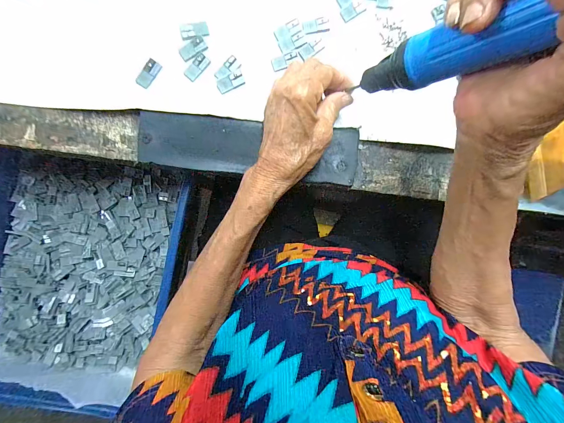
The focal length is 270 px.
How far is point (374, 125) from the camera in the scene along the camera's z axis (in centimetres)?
28.2

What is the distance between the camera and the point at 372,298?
0.250 metres

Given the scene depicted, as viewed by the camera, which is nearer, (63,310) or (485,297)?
(485,297)

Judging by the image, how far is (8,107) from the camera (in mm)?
258

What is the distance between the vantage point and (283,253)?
33.3 cm

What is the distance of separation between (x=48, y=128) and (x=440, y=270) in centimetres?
39.5

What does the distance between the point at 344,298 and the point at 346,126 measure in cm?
17.1

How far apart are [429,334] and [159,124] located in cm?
29.6

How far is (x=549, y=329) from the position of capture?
0.894 metres

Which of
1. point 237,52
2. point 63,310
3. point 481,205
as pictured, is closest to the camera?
point 481,205

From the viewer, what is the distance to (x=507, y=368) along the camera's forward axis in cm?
19.1

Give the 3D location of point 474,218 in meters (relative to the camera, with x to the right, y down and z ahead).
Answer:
(0.143, 0.005, 0.200)

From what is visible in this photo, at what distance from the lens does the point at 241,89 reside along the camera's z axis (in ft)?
0.890

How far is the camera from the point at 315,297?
25.5cm

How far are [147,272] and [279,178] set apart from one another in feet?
1.030

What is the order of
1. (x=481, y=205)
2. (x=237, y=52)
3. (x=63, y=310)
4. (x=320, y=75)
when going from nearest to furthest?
1. (x=481, y=205)
2. (x=320, y=75)
3. (x=237, y=52)
4. (x=63, y=310)

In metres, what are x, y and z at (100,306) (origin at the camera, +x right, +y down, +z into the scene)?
(-0.282, 0.148, 0.420)

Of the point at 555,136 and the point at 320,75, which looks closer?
the point at 320,75

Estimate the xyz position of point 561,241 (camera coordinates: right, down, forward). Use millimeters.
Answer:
(881, 94, 853)

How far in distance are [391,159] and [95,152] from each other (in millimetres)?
300

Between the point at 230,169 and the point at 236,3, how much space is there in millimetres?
170

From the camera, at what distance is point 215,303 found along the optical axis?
0.247 meters

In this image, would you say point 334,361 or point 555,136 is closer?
point 334,361
